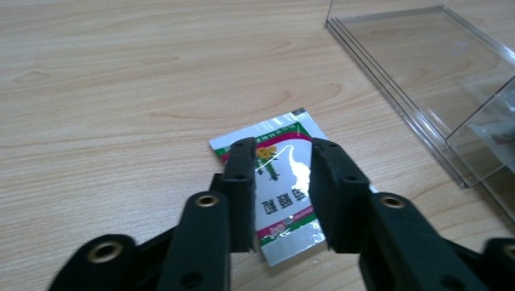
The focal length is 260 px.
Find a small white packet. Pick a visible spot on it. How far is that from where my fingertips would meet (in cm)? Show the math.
Where the fingertips would meet: pixel (280, 163), depth ≈ 11.4 cm
Small white packet: pixel (288, 229), depth ≈ 12.9 cm
Ahead = object depth − fingertip depth = 12.9 − 11.4 = 1.5 cm
Right of the fingertips ≈ 0.5 cm
Down from the fingertips ≈ 3.4 cm
Total distance = √(ahead² + right² + down²) = √(1.5² + 0.5² + 3.4²) = 3.7 cm
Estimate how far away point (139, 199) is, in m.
0.140
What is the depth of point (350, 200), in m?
0.074
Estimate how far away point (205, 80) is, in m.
0.197
